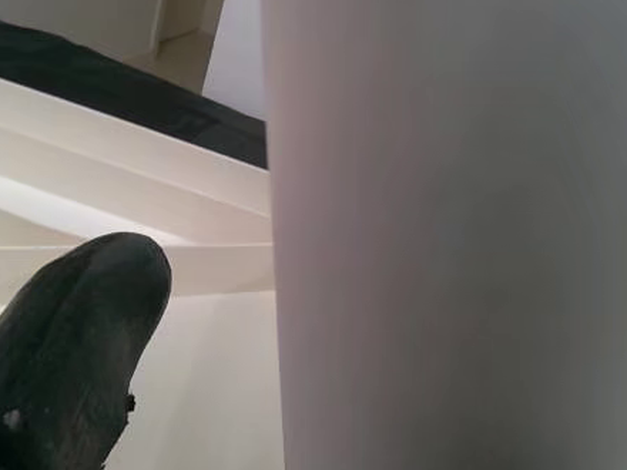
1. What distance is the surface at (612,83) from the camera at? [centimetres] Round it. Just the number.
5
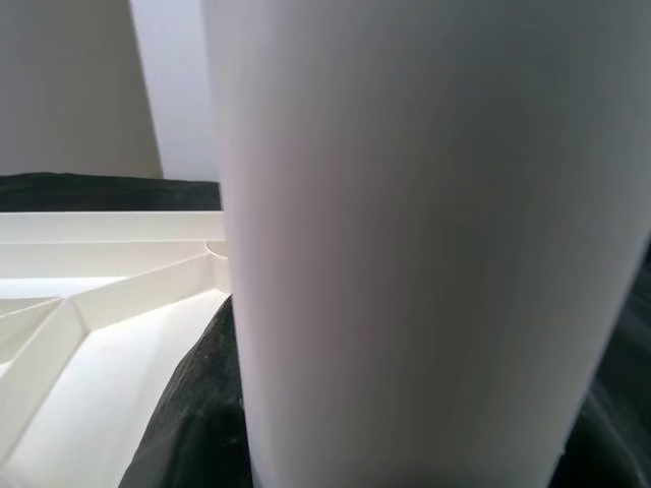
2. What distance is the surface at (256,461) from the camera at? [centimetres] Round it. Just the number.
6
